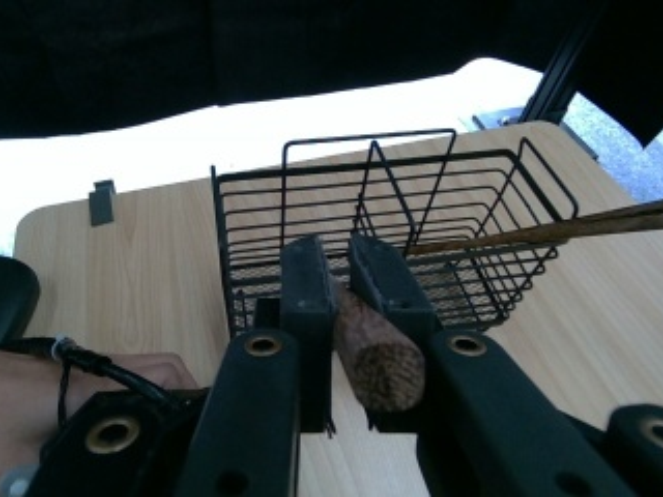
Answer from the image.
Prompt: At what distance from the camera does the wooden chopstick at [376, 359] appear (centimeters)? Roughly is fine.
Response: 7 centimetres

Prompt: Camera-to-surface at [179, 334] range (centimeters)? Roughly is fine.
Response: 35 centimetres

Prompt: The wooden chopstick at [376, 359] is how far from the surface at [100, 63] (centimeters)? Roughly is fine.
Response: 119 centimetres

